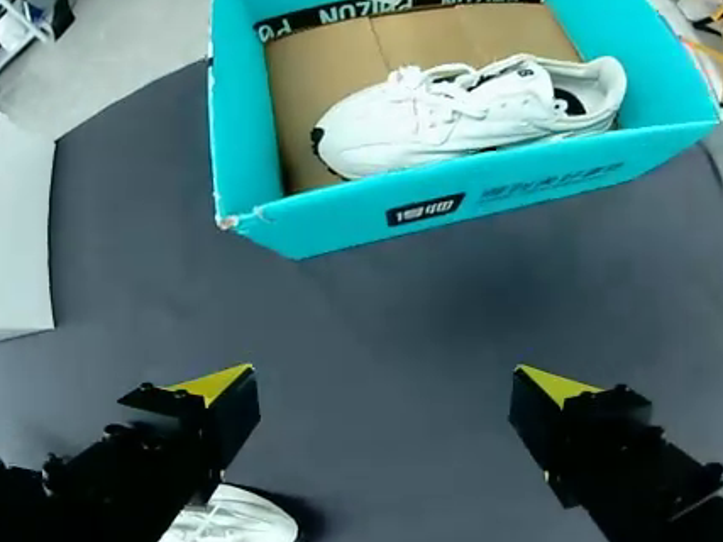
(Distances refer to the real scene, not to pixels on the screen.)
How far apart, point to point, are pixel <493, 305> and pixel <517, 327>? 3.3 cm
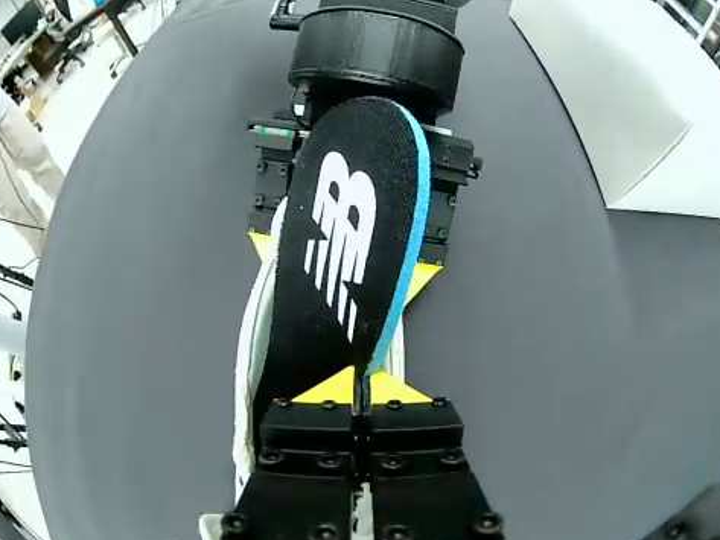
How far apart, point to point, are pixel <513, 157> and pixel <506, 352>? 17.8 cm
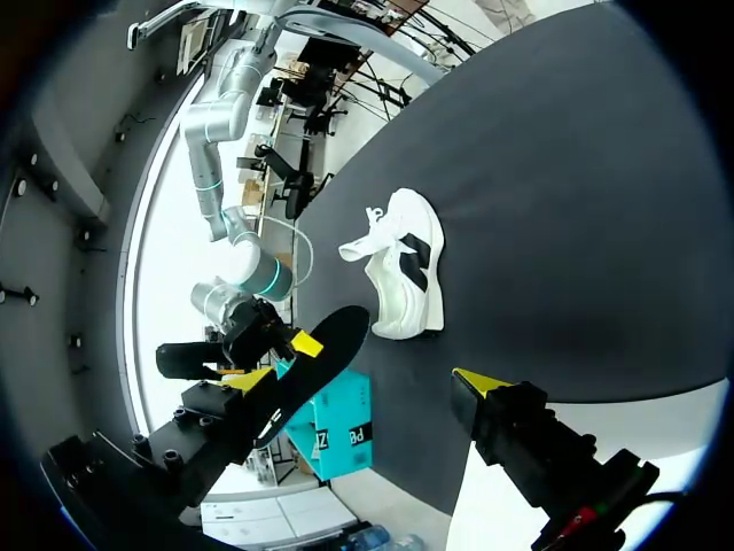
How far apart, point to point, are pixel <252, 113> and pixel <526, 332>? 500.2 cm
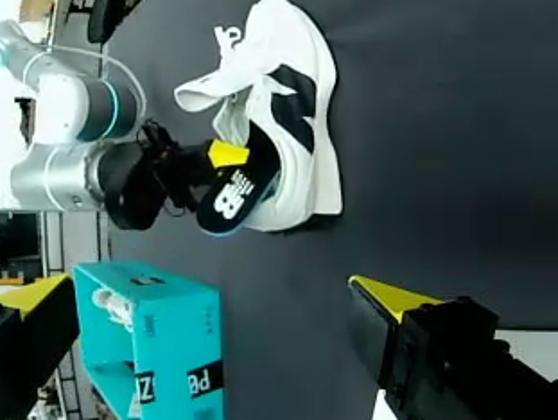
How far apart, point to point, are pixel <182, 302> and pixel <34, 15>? 321.0 cm
